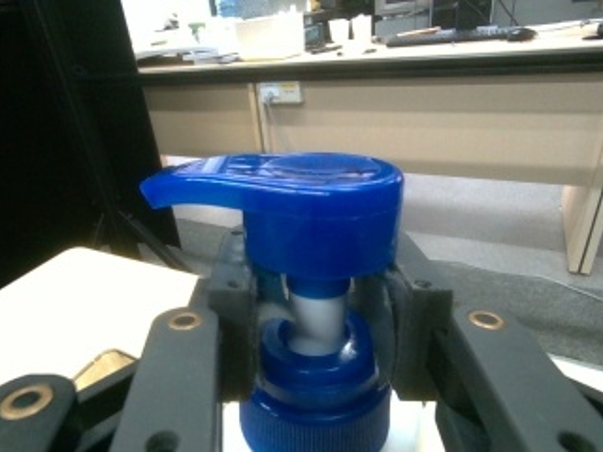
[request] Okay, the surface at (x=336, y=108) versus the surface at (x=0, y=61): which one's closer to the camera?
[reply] The surface at (x=0, y=61)
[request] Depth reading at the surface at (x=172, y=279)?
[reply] 0.54m
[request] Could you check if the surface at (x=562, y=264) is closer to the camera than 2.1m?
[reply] Yes
